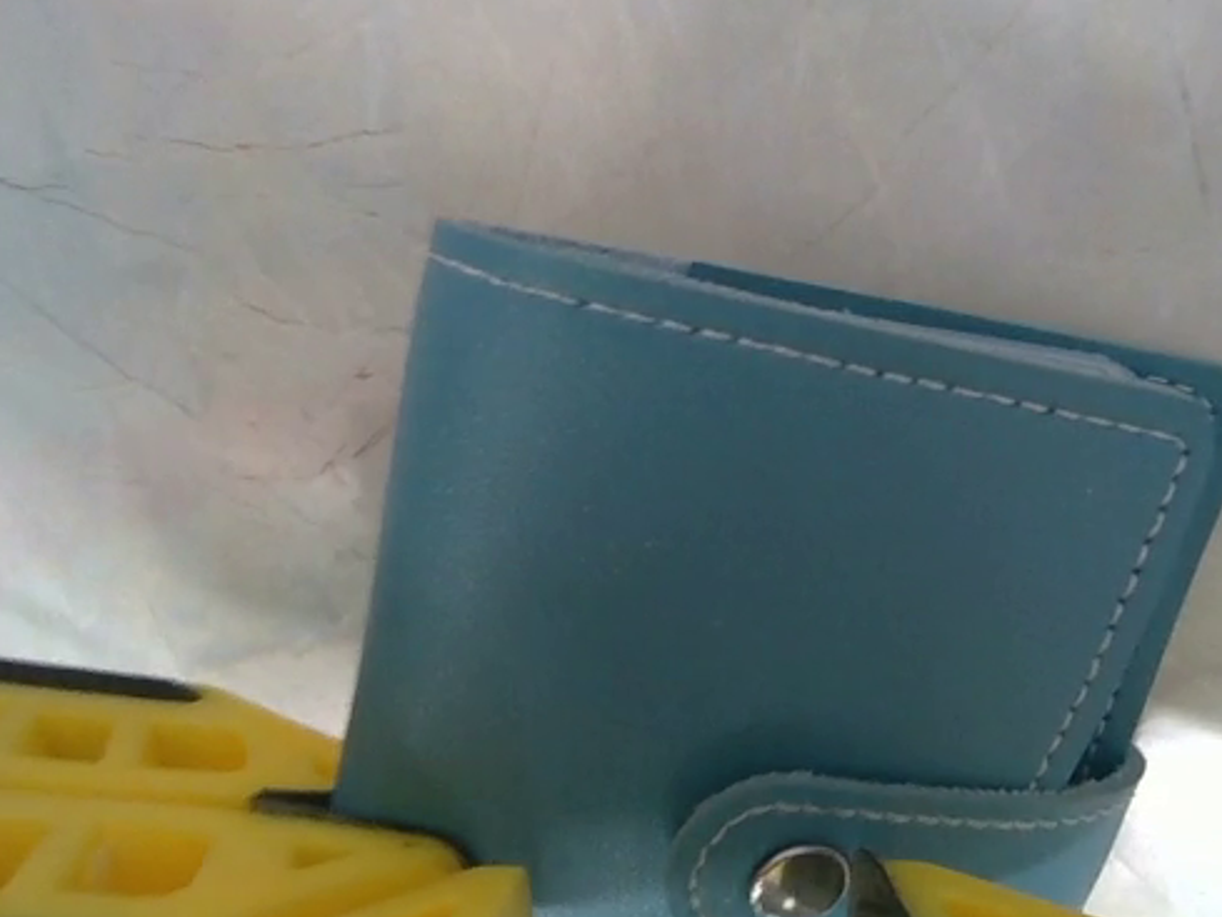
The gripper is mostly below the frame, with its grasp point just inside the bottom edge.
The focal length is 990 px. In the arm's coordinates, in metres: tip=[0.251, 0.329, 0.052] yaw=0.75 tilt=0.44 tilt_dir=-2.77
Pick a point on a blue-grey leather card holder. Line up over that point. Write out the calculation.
Blue-grey leather card holder: pixel (760, 565)
Going straight down, the gripper lands at: (696, 913)
Offset right in the picture ≈ 0.004 m
Offset up in the picture ≈ 0.034 m
Picture right, in the arm's axes = (cos(yaw), sin(yaw)) = (cos(0.75), sin(0.75)) = (0.732, 0.682)
Picture up, in the arm's axes = (-sin(yaw), cos(yaw)) = (-0.682, 0.732)
Move = offset right × picture right + offset up × picture up = 0.004 × (0.732, 0.682) + 0.034 × (-0.682, 0.732) = (-0.020, 0.028) m
Target = tip + move = (0.251, 0.329) + (-0.020, 0.028) = (0.231, 0.357) m
Distance to move = √((-0.020)² + 0.028²) = 0.034 m
Lined up before the move (within 0.02 m)? 0.034 ≥ 0.02, so no
